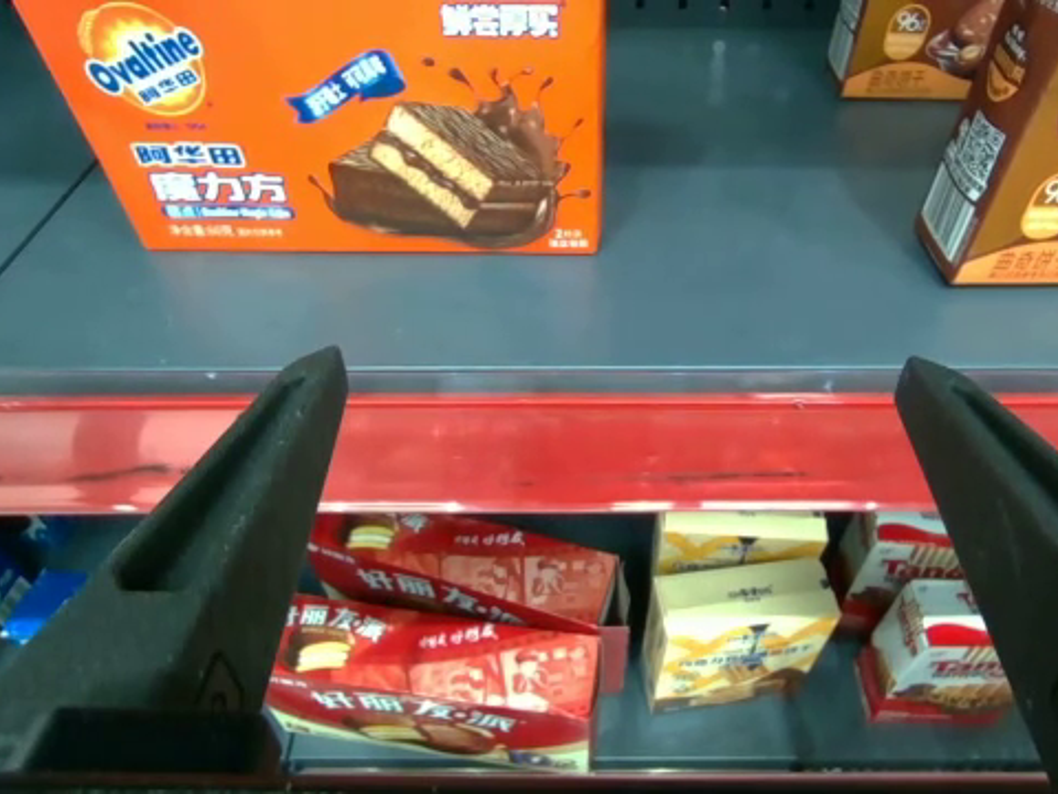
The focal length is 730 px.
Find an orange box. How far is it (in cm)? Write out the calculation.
Pixel: (307, 124)
Edge pixels: (82, 126), (600, 126)
Span in pixels = 600 - 82 = 518 px
True span ≈ 19.2 cm
Depth = focal length × true span / span in pixels = 730 × 19.2 / 518 = 27.1 cm
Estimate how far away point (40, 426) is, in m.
0.243
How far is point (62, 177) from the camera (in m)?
0.338
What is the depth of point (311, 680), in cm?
50.6
